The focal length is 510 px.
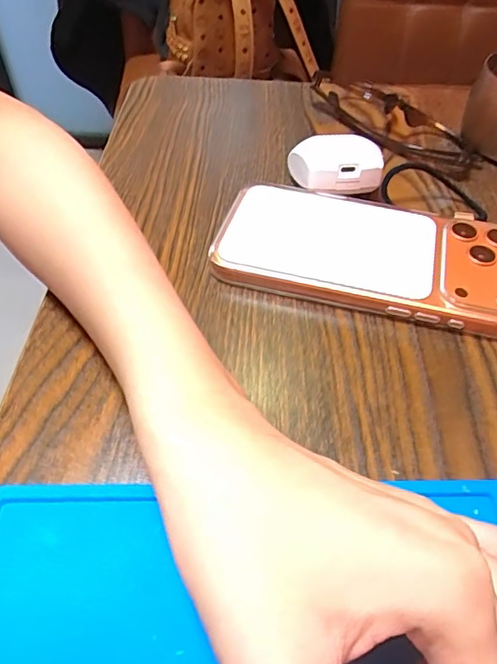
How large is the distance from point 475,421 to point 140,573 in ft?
0.479

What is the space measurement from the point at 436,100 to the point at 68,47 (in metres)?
1.309

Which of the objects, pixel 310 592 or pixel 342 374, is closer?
pixel 310 592

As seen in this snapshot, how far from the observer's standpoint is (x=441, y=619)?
113 millimetres

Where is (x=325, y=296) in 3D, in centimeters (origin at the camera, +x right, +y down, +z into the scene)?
(3.9, -1.8, 25.9)

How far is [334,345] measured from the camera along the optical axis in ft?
0.797

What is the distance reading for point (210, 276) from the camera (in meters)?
0.273

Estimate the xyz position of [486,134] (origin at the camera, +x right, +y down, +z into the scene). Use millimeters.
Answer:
(173, -143, 362)

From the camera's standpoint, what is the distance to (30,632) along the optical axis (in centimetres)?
16.6

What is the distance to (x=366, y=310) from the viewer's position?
0.840 ft

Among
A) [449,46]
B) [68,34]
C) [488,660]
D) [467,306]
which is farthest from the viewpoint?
[68,34]

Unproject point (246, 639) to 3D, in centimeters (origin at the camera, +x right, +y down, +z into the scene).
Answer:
(0.0, 6.9, 11.5)

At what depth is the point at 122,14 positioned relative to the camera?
1168 mm

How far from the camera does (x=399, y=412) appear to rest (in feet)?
0.716

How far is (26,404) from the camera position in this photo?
0.726ft

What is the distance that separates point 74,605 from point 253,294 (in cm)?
15.8

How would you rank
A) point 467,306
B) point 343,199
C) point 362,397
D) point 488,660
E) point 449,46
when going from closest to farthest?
point 488,660
point 362,397
point 467,306
point 343,199
point 449,46

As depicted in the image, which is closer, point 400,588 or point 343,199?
point 400,588

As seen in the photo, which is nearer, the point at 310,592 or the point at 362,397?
the point at 310,592

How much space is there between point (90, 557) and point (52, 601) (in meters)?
0.017

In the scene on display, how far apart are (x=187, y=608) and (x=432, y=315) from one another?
16.7 cm

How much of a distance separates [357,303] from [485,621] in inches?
6.46

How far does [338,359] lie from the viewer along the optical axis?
237 mm
